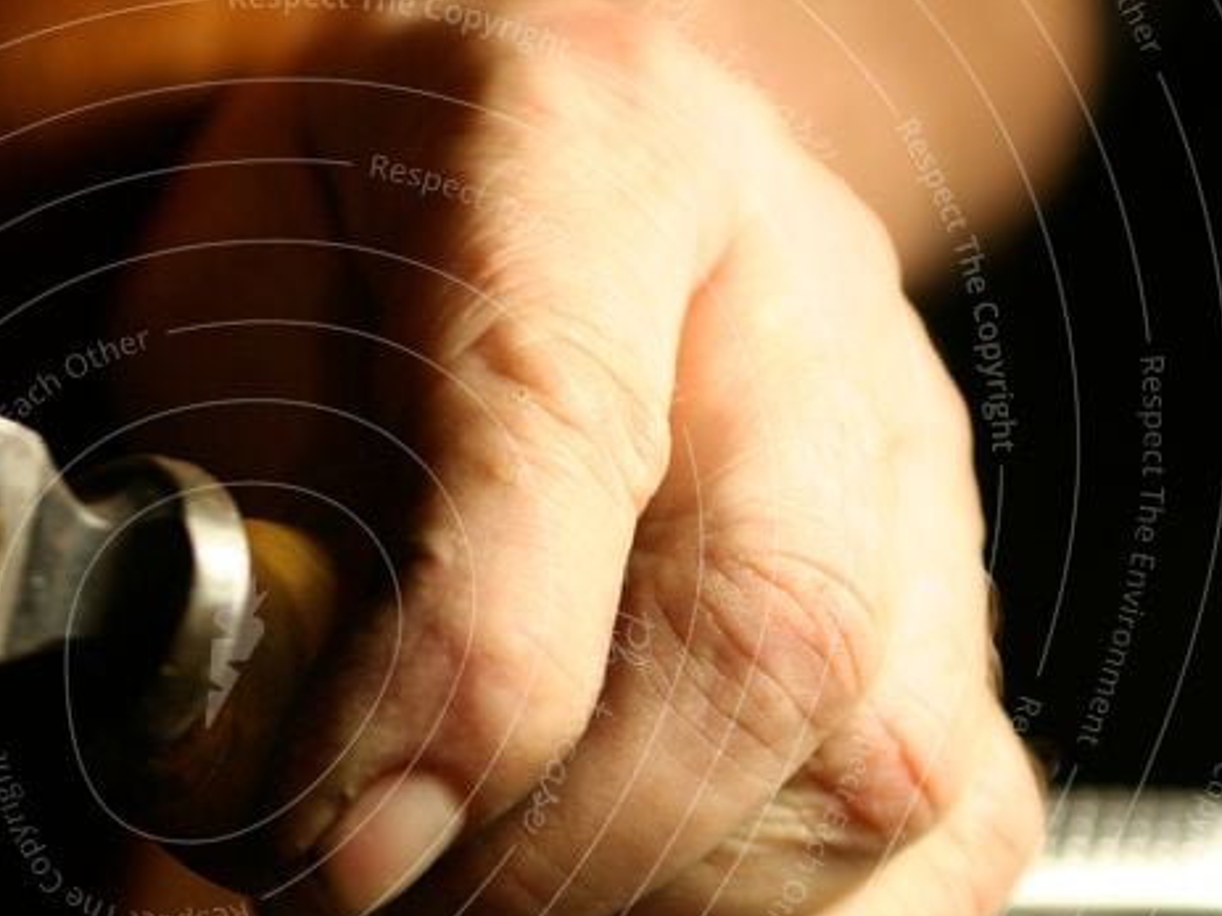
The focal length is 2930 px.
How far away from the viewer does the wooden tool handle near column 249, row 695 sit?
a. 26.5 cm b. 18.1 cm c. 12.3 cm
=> a. 26.5 cm
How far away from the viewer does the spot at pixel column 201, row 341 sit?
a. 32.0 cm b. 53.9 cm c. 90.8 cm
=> a. 32.0 cm
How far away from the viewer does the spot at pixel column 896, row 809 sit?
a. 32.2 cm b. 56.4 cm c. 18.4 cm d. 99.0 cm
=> a. 32.2 cm
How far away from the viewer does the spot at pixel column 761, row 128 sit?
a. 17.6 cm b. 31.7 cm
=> b. 31.7 cm
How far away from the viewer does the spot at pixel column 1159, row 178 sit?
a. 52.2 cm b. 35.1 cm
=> b. 35.1 cm
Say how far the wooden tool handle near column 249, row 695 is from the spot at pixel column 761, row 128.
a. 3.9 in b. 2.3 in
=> a. 3.9 in
